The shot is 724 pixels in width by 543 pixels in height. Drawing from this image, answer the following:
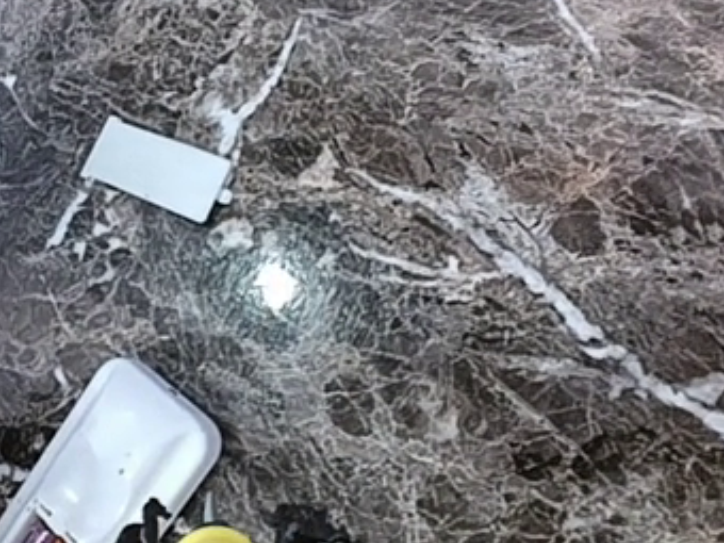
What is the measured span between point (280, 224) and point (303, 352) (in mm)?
43

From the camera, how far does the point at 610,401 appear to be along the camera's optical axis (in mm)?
195

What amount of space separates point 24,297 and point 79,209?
0.041 m

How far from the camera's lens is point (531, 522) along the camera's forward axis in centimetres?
19.3

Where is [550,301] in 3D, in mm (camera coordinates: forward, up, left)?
(207, -9, -54)

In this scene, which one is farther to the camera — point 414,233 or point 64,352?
point 64,352

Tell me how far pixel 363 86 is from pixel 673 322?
125 millimetres

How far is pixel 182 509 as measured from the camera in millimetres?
221

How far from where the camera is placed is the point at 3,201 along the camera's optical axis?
0.274m

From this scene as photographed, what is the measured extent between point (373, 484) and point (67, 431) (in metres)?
0.098

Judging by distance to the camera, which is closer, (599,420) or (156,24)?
(599,420)

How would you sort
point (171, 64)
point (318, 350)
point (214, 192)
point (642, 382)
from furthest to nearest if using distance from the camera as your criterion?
1. point (171, 64)
2. point (214, 192)
3. point (318, 350)
4. point (642, 382)

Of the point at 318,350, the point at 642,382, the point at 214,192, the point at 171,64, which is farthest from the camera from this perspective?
the point at 171,64

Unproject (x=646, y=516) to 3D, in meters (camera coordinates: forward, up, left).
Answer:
(0.185, -0.067, -0.079)

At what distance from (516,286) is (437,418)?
0.143 ft

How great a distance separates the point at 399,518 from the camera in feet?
0.667

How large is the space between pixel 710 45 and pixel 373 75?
11.3 cm

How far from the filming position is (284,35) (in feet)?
0.830

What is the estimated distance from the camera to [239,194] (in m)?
0.243

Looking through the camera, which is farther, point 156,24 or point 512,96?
point 156,24

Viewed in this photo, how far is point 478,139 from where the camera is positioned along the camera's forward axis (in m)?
0.223

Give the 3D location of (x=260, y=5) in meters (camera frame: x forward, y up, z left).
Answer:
(0.260, 0.100, 0.036)

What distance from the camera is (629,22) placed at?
0.713ft
